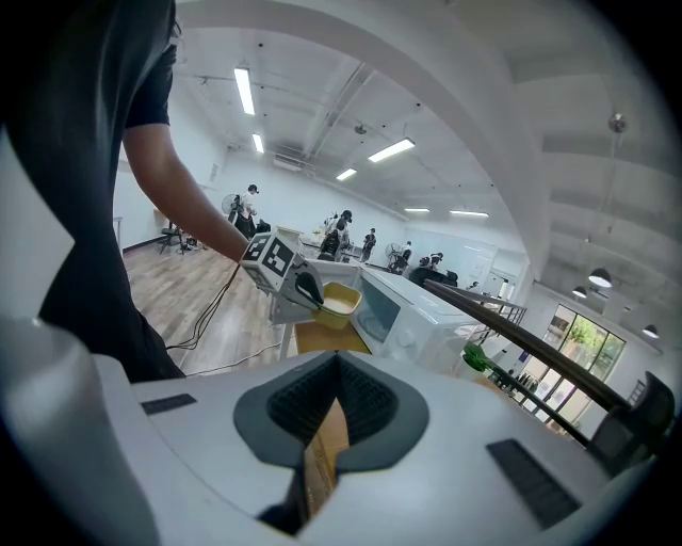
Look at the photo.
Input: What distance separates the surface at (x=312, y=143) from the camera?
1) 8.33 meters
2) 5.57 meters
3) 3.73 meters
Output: 3
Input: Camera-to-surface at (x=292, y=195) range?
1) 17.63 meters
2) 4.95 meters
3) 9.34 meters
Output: 2
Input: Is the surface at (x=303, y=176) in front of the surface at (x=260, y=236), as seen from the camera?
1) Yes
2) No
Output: 2
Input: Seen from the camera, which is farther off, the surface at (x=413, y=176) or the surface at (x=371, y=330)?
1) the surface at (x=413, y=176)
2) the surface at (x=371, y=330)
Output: 1
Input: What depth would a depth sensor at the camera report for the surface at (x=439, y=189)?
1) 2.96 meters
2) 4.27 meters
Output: 2
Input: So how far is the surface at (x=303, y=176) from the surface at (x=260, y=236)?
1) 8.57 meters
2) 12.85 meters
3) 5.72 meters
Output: 3
